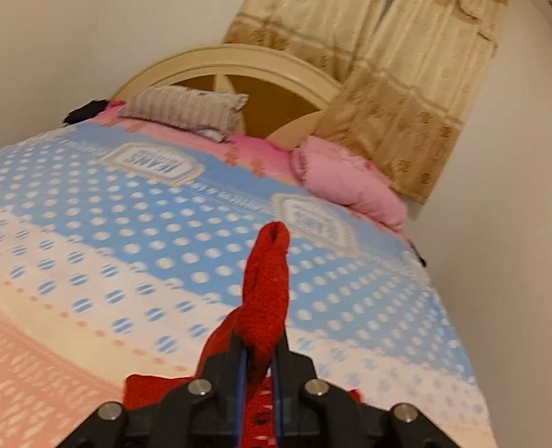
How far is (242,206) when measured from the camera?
855mm

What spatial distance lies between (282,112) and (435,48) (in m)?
1.02

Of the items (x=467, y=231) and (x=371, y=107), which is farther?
(x=467, y=231)

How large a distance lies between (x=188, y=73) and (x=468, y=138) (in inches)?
69.15

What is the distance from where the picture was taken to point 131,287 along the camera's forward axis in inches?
17.08

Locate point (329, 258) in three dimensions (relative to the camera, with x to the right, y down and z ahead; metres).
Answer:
(0.148, 0.093, 0.801)

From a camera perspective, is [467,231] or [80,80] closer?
[80,80]

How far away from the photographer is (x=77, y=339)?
1.020 feet

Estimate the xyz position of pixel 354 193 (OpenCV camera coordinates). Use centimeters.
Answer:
(33.9, -13.4, 122.2)

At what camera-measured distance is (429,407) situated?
45.1 cm

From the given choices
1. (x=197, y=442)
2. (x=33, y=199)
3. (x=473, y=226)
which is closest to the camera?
(x=197, y=442)

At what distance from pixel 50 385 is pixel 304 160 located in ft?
4.05

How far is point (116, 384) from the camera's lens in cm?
29.0

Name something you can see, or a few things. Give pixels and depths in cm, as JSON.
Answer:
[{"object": "pink pillow", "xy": [341, 180], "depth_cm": 123.4}, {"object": "headboard", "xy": [232, 70], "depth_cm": 145.9}, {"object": "bed cover", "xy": [27, 289], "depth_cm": 32.6}, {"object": "striped pillow", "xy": [184, 110], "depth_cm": 130.1}]

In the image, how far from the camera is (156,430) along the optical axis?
5.1cm

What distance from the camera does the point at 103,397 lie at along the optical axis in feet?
0.87

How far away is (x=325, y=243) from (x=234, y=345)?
2.612 ft

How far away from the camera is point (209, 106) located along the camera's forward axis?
4.434ft
